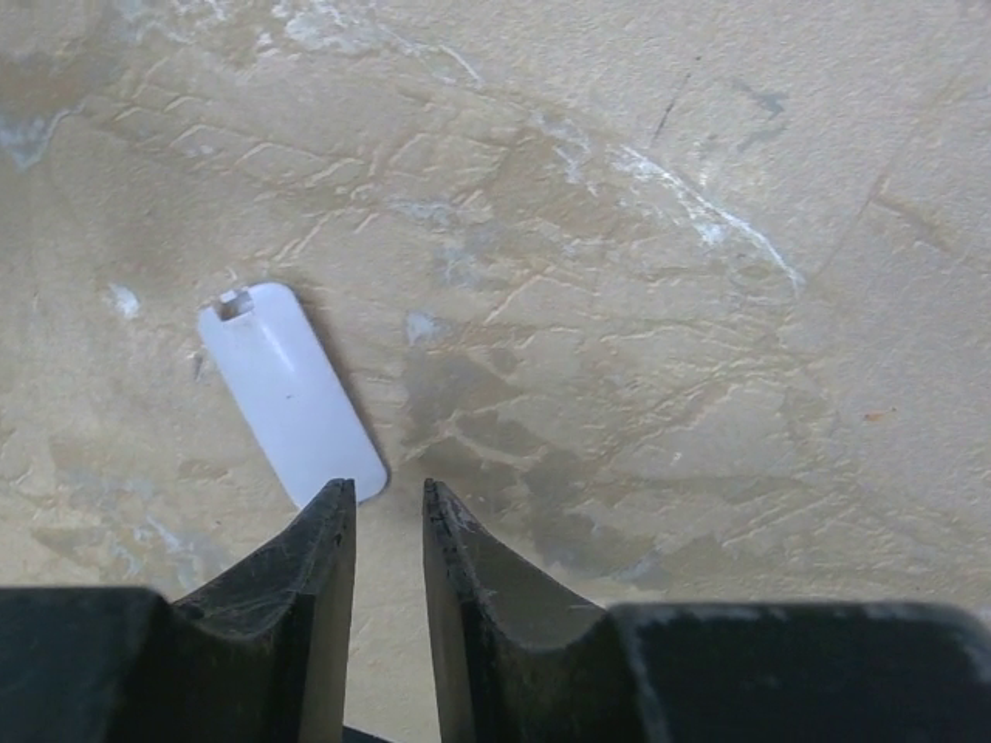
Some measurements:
### hand lined up w/ the small white battery cover at [259, 336] to within 20 mm? Yes or no?
no

### How far away along the pointing direction is the small white battery cover at [259, 336] from the gripper fingertips in mm? Roughly is fine.
around 39 mm

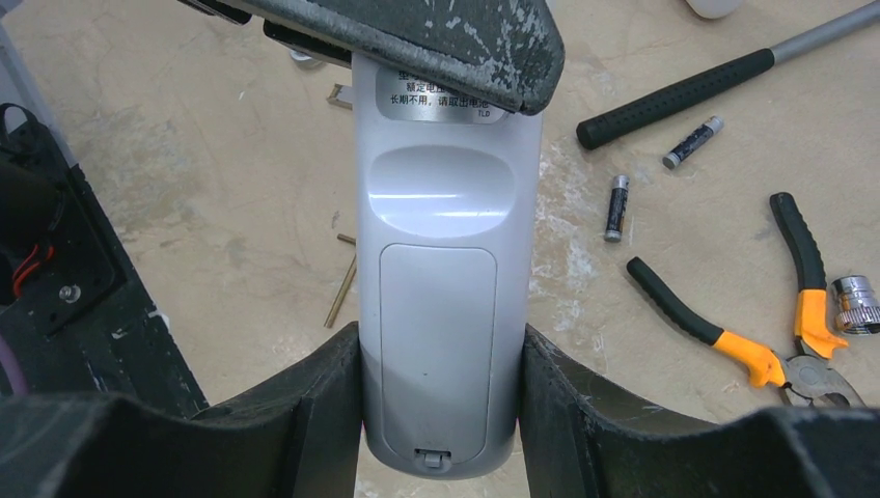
### How far away along the pointing direction is the pliers at [814, 386] from the gripper fingertips in mm? Roughly is fine.
around 24 mm

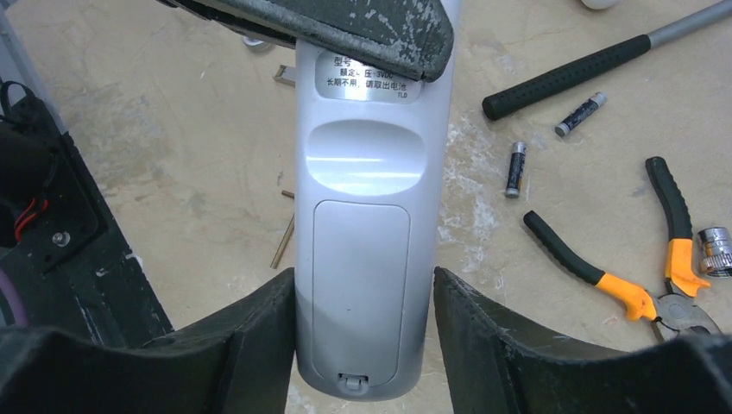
### How far away along the pointing direction is the pliers at [677, 316] from the gripper fingertips in mm? Roughly is fine.
around 25 mm

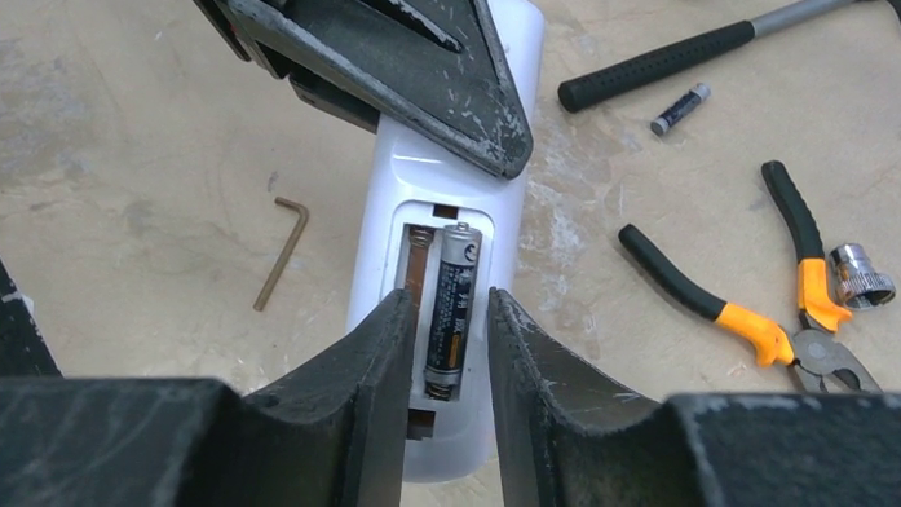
### How far away along the pointing direction is the pliers at [809, 352] from the gripper fingertips in mm? Roughly is fine.
around 44 mm

